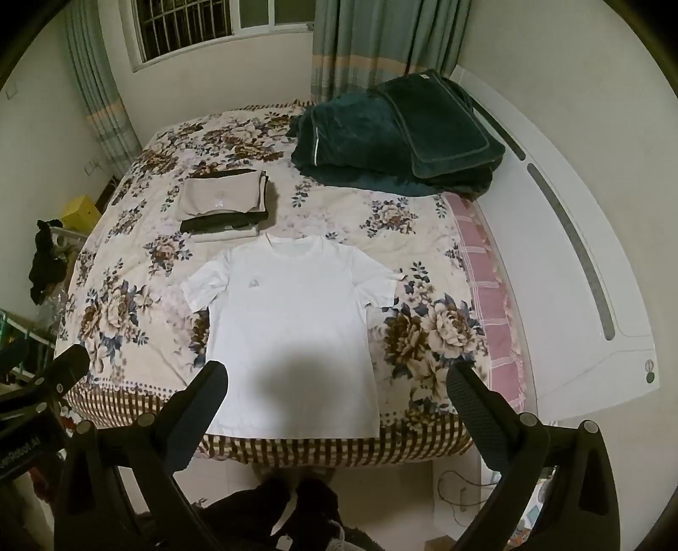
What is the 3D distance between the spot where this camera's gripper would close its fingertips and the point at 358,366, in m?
0.594

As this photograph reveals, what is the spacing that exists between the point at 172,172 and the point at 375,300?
1123 mm

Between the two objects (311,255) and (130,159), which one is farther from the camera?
(130,159)

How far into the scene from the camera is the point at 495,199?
931mm

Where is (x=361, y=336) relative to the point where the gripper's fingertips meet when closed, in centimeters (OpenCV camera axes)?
(7.2, 9.6, 59.8)

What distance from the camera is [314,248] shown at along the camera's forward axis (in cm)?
85.1

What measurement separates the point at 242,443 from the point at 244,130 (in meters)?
1.394

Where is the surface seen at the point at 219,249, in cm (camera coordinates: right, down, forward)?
(-39.7, -13.8, 82.6)

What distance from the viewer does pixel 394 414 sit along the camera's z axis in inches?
25.19

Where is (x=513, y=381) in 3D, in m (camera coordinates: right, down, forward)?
(0.586, 0.302, 0.677)

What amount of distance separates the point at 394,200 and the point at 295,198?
390mm

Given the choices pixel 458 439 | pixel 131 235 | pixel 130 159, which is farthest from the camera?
pixel 130 159

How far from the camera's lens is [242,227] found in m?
0.831

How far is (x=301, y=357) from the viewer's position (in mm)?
696

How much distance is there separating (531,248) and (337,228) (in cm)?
73.1

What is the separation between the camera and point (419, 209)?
96.7cm

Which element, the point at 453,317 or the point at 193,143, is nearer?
the point at 453,317

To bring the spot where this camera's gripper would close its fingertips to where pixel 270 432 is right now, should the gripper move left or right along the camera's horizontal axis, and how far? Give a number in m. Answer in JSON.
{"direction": "left", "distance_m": 0.170}

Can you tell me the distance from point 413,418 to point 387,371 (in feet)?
0.512

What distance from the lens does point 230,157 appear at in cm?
103.8

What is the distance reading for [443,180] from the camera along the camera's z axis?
948 mm

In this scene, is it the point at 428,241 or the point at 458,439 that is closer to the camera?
the point at 458,439

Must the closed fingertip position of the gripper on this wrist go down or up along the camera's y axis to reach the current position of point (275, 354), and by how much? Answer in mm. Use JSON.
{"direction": "down", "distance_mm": 141}

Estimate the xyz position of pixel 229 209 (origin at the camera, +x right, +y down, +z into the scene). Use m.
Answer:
(-0.320, -0.244, 0.720)

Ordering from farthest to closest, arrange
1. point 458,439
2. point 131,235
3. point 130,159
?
point 130,159, point 131,235, point 458,439

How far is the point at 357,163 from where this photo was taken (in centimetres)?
92.0

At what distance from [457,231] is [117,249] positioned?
1.399 metres
